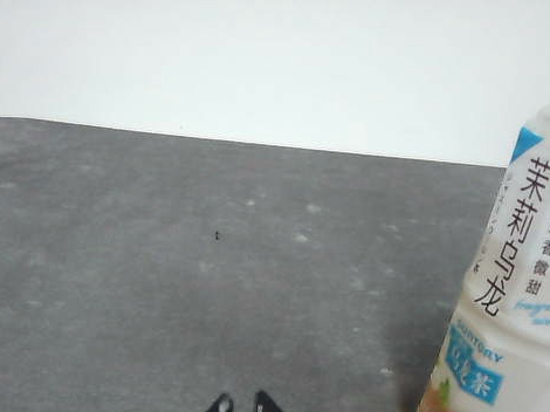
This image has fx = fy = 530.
Q: how far are the fingertips from the bottle, in mm? No need to be exact. Tell me briefly.
Answer: Estimated at 128 millimeters.
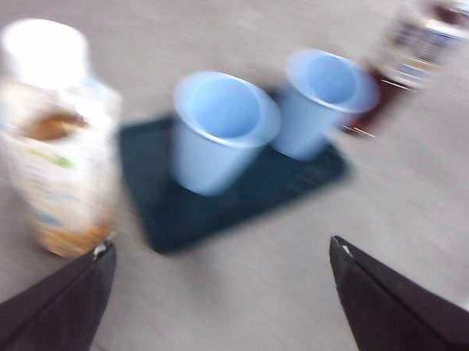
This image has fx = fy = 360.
Q: how far are the fingertips from the cap at 46,55, in mm? No need to be exact. Tell me briefly.
Answer: Estimated at 126 millimeters.
